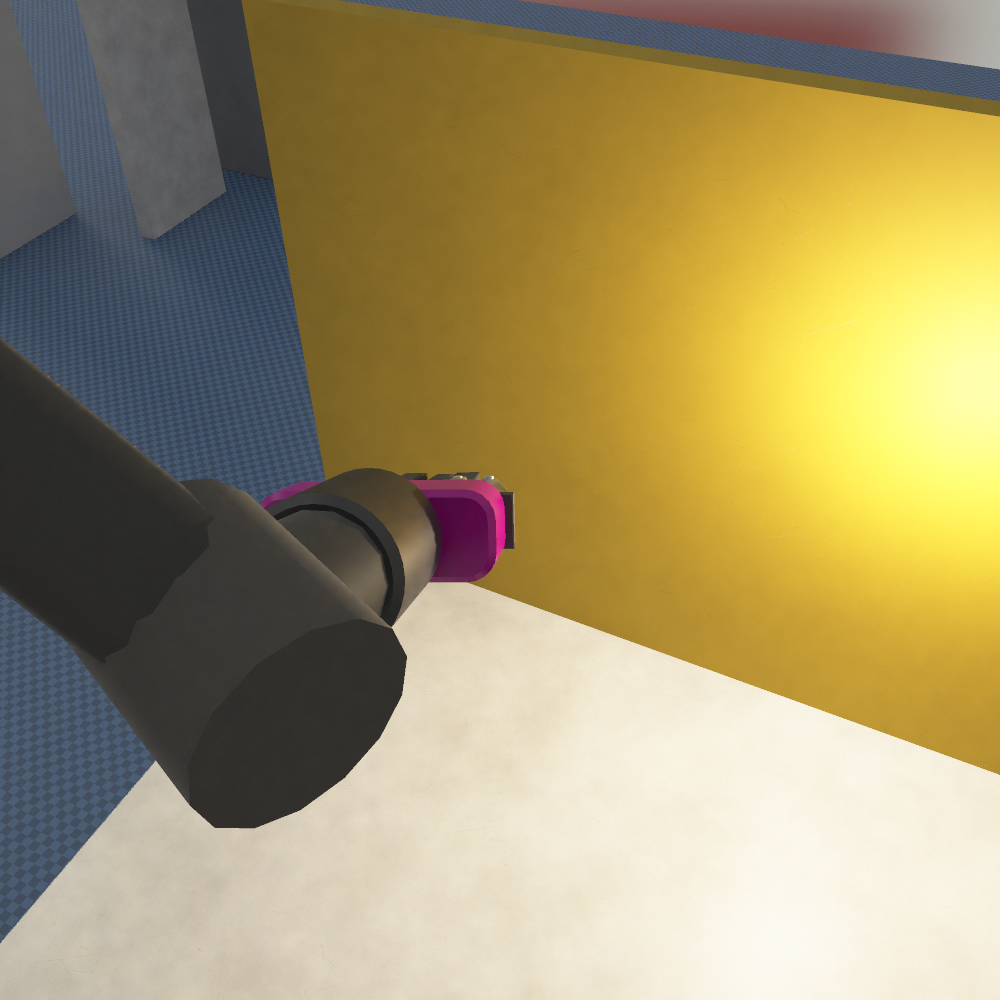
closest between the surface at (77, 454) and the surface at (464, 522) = surface at (77, 454)
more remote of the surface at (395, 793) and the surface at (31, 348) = surface at (31, 348)
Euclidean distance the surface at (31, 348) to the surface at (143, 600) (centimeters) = 262
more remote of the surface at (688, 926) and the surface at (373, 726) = surface at (688, 926)
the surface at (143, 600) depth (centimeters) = 22
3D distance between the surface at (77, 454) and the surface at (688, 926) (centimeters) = 62
